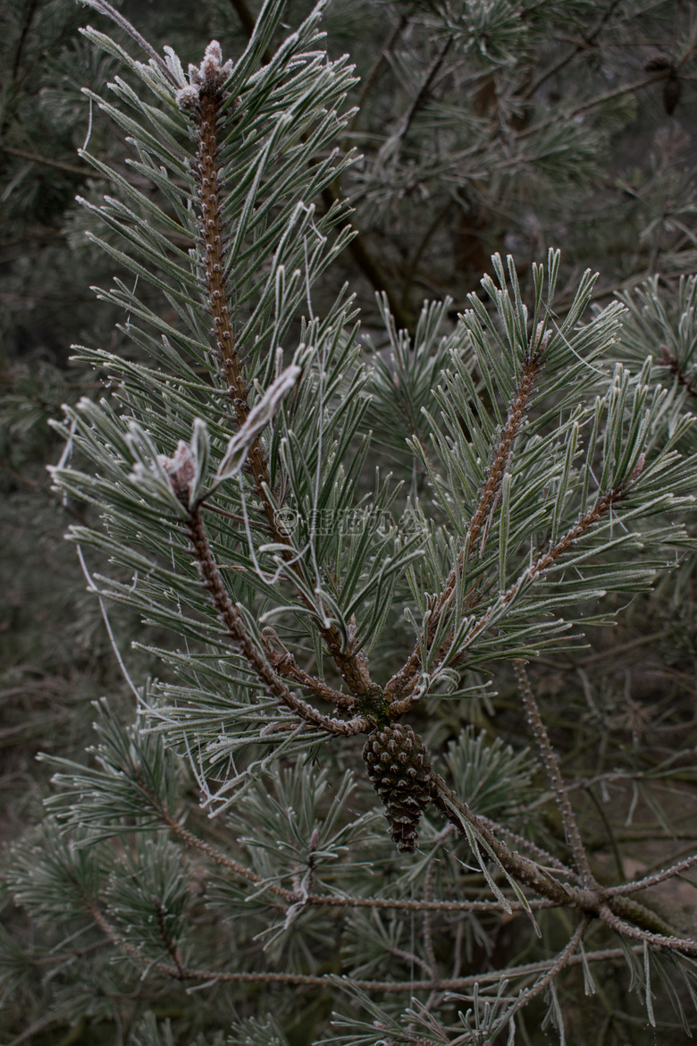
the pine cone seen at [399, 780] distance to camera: 26.7 cm.
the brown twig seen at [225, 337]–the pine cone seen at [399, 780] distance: 16.4 cm.
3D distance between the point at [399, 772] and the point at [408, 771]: 0.3 cm.
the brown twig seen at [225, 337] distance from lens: 25.9 cm.
